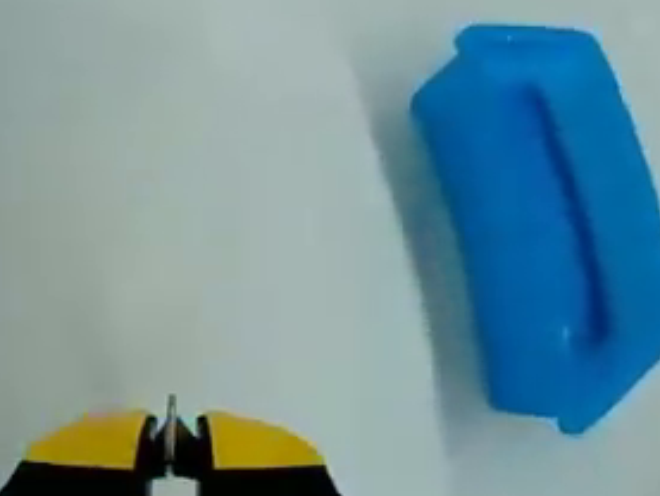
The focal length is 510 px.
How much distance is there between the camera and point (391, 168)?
0.709 ft

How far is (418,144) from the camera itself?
0.225 metres

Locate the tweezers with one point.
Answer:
(170, 413)

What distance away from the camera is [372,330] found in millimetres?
199

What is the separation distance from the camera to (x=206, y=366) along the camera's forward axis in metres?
0.168

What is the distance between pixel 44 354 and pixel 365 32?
19.6 centimetres

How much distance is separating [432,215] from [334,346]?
73 mm

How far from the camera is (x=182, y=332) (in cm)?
16.6

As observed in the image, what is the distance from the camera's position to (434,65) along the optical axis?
9.50 inches

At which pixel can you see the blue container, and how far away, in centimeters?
[468, 184], 20.9 centimeters

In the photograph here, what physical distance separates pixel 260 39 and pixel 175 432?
0.526ft

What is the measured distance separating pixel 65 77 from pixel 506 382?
21.9 centimetres

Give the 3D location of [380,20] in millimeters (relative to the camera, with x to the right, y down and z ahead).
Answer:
(30, -109, 232)

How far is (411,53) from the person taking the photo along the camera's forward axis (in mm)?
236

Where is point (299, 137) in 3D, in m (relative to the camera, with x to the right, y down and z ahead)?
(-0.012, -0.044, 0.199)

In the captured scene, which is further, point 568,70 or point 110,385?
point 568,70

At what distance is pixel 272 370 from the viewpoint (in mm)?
178

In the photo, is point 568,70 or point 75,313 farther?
point 568,70

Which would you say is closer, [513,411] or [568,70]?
[513,411]
